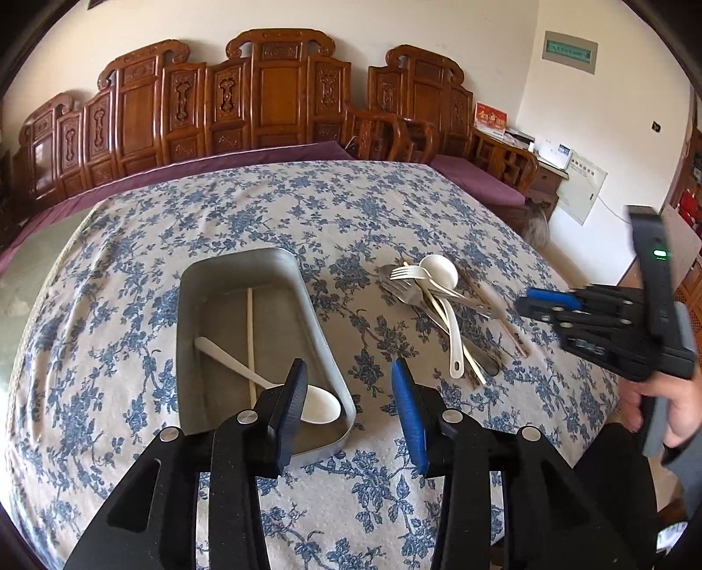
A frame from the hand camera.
Question: Estimate the distance from the camera to pixel (x=413, y=194).
[a] 32.5 cm
[b] 56.9 cm
Answer: [b]

Question: Which of the two, pixel (x=455, y=302) or pixel (x=341, y=503), is further from the camera?
[a] pixel (x=455, y=302)
[b] pixel (x=341, y=503)
Answer: [a]

Question: Which is at less depth: pixel (x=452, y=152) or pixel (x=358, y=315)?
[a] pixel (x=452, y=152)
[b] pixel (x=358, y=315)
Answer: [b]

Question: Can you tell me which is farther away, pixel (x=273, y=183) or pixel (x=555, y=437)?
[a] pixel (x=273, y=183)
[b] pixel (x=555, y=437)
Answer: [a]

